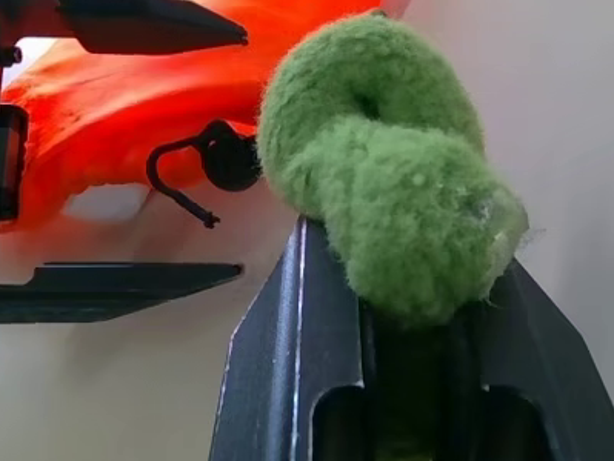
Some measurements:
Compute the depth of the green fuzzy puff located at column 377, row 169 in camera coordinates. It's about 6.7 centimetres away.
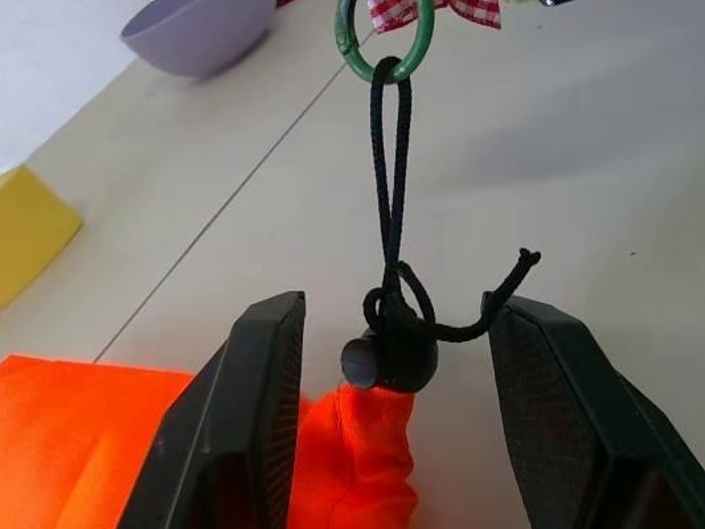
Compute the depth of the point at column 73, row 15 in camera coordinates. It's about 70.3 centimetres away.
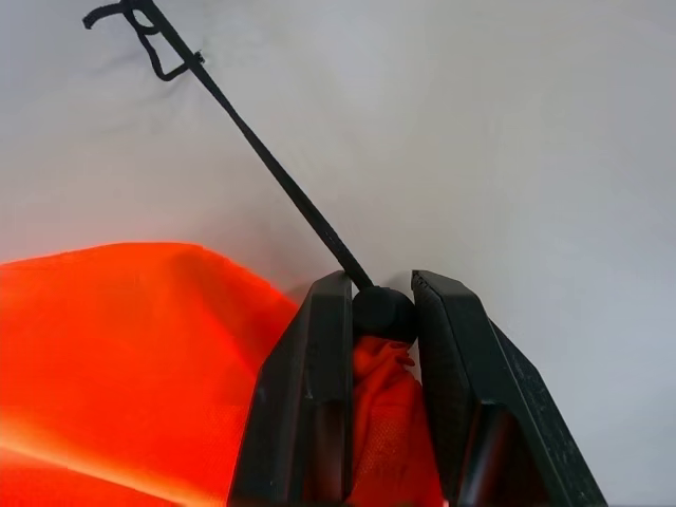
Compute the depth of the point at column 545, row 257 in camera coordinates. It's about 10.0 centimetres away.
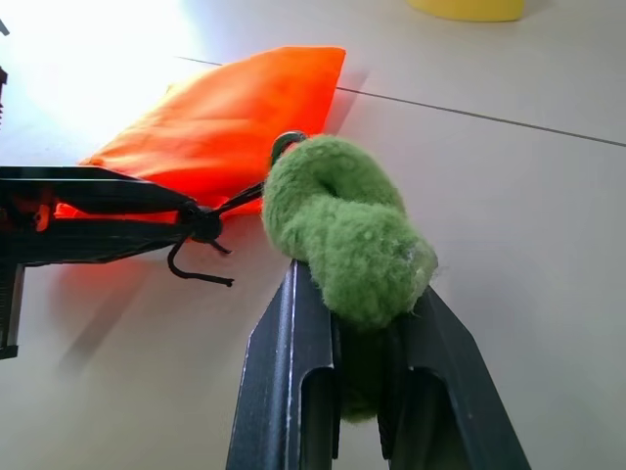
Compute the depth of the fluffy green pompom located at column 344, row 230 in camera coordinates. It's about 6.7 centimetres away.
